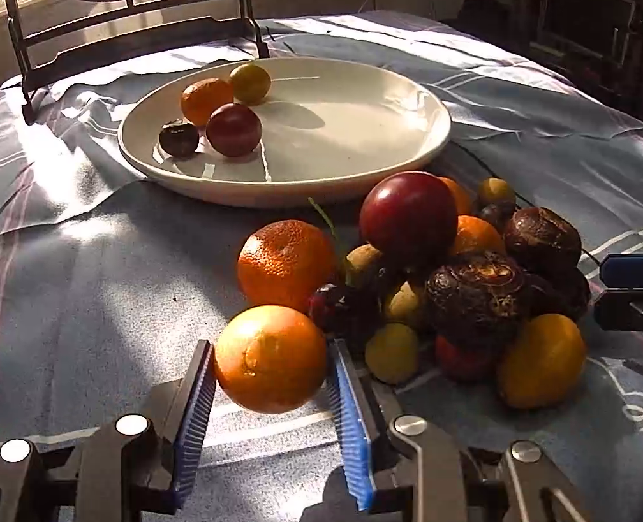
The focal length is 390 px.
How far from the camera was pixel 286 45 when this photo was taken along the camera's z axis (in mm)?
560

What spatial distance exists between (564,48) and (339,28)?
118.6cm

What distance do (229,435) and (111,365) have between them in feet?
0.211

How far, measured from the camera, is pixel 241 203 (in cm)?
20.9

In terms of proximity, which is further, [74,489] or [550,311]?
[550,311]

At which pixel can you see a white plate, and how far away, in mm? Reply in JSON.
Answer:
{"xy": [356, 127], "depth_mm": 313}

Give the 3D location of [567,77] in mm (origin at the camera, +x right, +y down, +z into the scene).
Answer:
(756, -532, 912)

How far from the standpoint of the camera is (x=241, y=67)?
331 millimetres

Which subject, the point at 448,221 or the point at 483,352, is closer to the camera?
the point at 483,352

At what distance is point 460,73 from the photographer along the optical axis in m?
0.468

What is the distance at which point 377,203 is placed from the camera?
0.501 ft

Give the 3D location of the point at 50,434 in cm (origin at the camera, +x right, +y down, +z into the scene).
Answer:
(-11.1, 7.4, 12.3)

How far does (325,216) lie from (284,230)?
0.181 feet

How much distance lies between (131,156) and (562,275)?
25.2 centimetres

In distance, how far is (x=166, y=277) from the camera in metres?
0.193

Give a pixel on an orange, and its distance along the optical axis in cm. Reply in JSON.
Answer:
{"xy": [270, 359], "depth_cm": 10.1}

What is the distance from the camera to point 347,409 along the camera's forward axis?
3.67 inches

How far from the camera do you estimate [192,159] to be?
270 millimetres

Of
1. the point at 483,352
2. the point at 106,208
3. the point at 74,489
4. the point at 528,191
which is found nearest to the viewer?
the point at 74,489

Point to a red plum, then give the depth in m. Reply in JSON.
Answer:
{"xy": [408, 210], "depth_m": 0.149}
